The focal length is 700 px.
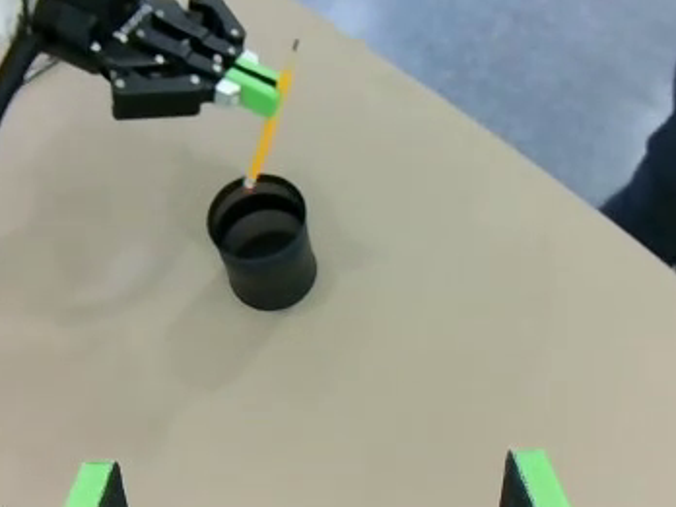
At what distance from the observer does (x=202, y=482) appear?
1.846 feet

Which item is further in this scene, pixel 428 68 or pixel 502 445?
pixel 428 68

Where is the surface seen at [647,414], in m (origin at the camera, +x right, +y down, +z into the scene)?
(0.270, 0.138, 0.562)

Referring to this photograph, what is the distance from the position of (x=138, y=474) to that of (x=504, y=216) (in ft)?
1.347

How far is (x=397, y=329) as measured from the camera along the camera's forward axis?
0.618 meters

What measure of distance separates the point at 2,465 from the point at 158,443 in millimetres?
154

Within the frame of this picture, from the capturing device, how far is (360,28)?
2.130 metres

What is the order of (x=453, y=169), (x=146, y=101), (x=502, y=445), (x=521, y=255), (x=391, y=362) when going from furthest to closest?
(x=453, y=169) → (x=521, y=255) → (x=391, y=362) → (x=502, y=445) → (x=146, y=101)

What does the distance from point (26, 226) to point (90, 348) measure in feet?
0.555

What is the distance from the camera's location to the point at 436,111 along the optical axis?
28.67 inches

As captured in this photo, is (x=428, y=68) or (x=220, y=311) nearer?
(x=220, y=311)

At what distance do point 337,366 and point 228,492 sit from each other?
5.63 inches

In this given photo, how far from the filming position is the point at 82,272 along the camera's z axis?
0.666 meters

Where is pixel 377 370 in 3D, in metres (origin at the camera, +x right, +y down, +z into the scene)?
(0.035, 0.100, 0.601)

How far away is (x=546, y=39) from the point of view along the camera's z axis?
6.755ft

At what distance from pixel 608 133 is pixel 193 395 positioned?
5.317 feet

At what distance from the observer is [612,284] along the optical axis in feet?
2.042

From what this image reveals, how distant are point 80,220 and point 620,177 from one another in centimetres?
151.9

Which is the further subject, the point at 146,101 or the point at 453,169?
the point at 453,169

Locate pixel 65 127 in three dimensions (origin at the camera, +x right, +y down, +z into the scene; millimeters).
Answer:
(-311, -146, 757)

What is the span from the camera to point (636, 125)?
6.174 feet

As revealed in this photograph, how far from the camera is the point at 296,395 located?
595mm

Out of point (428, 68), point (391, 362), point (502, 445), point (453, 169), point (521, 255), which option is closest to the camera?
point (502, 445)
